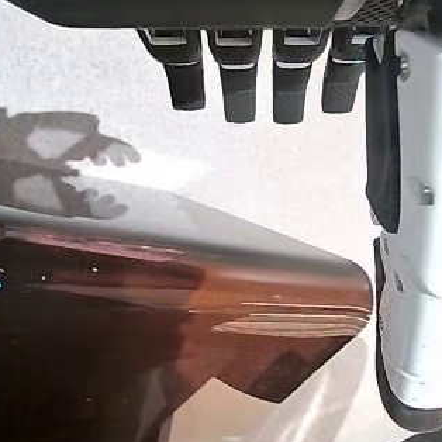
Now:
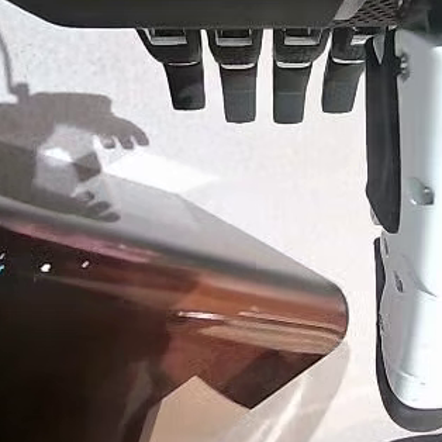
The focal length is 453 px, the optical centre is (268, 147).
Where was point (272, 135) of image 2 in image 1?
[271, 135]
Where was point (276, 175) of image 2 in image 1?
[283, 172]
